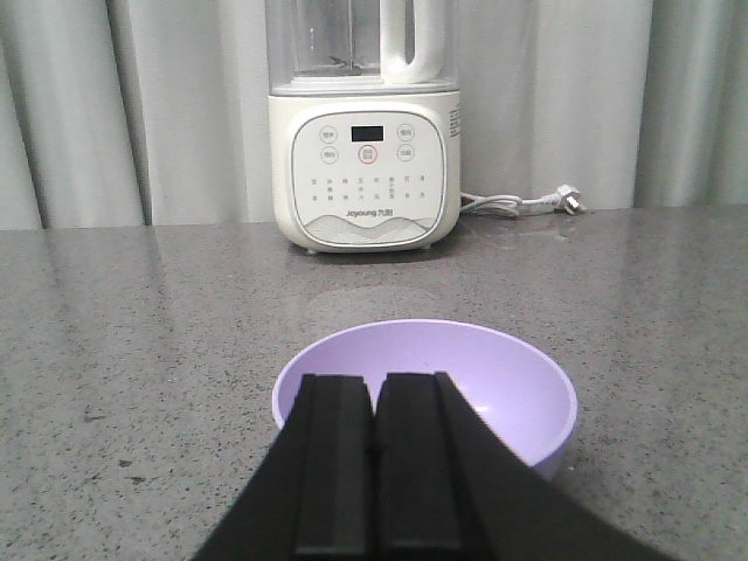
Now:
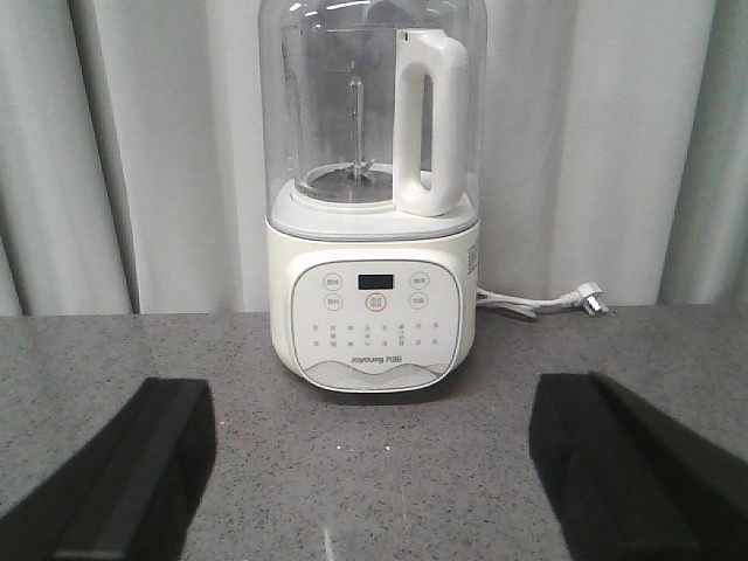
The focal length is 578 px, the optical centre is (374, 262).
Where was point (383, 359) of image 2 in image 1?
[376, 212]
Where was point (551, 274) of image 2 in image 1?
[532, 181]
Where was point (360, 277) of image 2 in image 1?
[353, 129]
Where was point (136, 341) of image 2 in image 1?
[149, 240]
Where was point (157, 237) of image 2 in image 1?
[169, 149]
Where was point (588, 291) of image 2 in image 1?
[567, 191]
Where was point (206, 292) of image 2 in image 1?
[213, 205]
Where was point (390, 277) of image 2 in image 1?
[380, 129]
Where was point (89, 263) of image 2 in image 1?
[106, 176]
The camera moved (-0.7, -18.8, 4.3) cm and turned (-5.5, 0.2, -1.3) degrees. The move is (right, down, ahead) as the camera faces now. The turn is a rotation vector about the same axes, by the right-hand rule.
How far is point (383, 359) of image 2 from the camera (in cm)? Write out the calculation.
Same point in image 1: (376, 212)
Lens distortion: small
Without the rotation = (376, 212) rotated by (5.5, -0.2, 1.3) degrees = (376, 155)
Shift in y = 155 - 359 = -204 px
Pixels from centre = 155 - 262 = -107 px
Depth = (focal length × move down - pixels from centre × move ahead) / shift = (578 × (-18.8) - (-107) × 4.3) / (-204) = (-10866.4 - (-460.1)) / (-204) = -10406.3 / (-204) = 51.0 cm
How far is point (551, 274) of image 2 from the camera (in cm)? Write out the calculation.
Same point in image 1: (532, 181)
Lens distortion: small
Without the rotation = (532, 181) rotated by (5.5, -0.2, 1.3) degrees = (535, 127)
Shift in y = 127 - 274 = -147 px
Pixels from centre = 127 - 262 = -135 px
Depth = (focal length × move down - pixels from centre × move ahead) / shift = (578 × (-18.8) - (-135) × 4.3) / (-147) = (-10866.4 - (-580.5)) / (-147) = -10285.9 / (-147) = 70.0 cm
